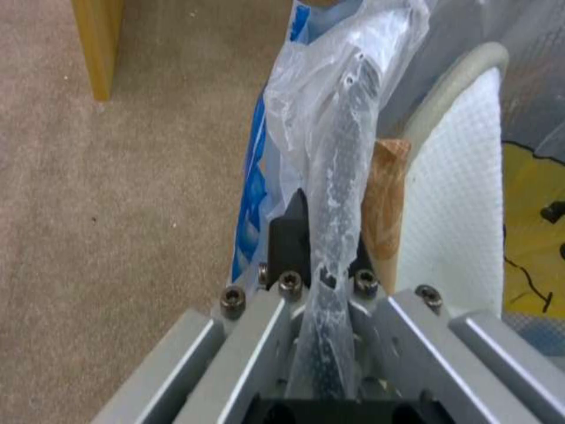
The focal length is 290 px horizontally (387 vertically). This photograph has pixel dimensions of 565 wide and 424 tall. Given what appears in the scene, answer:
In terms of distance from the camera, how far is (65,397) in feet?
1.018

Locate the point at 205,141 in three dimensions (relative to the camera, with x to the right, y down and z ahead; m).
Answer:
(-0.145, -0.099, 0.533)

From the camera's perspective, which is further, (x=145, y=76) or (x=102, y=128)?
(x=145, y=76)

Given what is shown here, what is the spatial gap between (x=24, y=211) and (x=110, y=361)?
0.211 metres

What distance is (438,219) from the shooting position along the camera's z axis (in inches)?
5.74

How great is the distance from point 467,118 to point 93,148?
520mm

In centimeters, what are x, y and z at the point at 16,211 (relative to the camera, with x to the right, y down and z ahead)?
(-36.6, -0.2, 38.9)

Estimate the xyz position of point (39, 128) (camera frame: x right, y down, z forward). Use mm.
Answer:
(-394, -102, 459)

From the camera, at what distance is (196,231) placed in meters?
0.441

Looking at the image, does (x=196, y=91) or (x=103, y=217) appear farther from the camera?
(x=196, y=91)

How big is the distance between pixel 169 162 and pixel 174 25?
0.341m

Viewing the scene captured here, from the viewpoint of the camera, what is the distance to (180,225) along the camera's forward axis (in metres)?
0.439

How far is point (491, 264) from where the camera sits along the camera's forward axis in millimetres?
141

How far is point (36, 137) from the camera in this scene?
0.450 m

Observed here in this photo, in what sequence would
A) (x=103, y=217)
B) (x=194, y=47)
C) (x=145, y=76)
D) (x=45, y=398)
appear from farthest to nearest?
(x=194, y=47)
(x=145, y=76)
(x=103, y=217)
(x=45, y=398)

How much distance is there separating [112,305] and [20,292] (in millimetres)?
104

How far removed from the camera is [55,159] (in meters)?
0.440

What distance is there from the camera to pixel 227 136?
21.70 inches

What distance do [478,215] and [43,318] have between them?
1.444 ft

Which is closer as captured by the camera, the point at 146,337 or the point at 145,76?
the point at 146,337

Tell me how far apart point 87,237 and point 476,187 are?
44.9 centimetres

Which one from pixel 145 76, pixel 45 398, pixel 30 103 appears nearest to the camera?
pixel 45 398

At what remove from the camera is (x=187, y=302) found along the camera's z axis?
389mm
